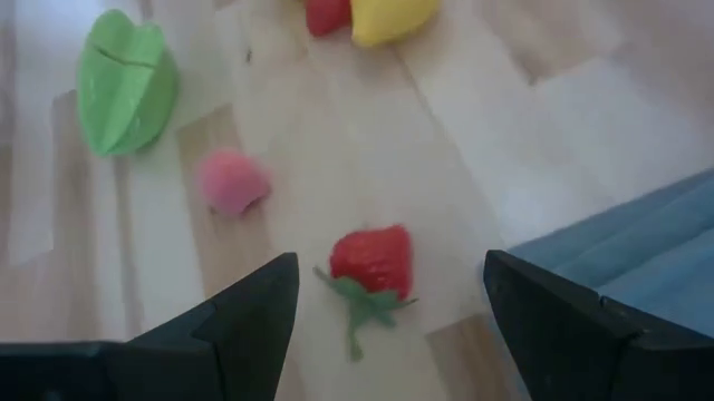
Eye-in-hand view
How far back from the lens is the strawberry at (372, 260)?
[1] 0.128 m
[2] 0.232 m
[1]
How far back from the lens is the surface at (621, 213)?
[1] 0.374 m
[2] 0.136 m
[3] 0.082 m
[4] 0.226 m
[2]
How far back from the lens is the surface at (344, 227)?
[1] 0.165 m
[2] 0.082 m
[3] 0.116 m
[1]
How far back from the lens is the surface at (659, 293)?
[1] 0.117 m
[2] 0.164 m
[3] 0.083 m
[1]
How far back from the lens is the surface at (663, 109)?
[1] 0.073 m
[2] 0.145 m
[2]
